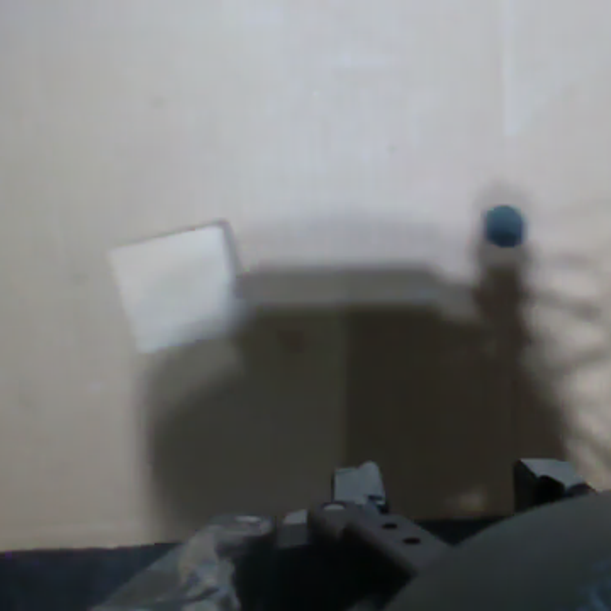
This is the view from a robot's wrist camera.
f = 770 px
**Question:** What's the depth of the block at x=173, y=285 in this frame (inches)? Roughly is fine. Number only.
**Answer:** 13

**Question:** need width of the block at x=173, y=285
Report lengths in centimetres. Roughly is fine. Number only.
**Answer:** 5

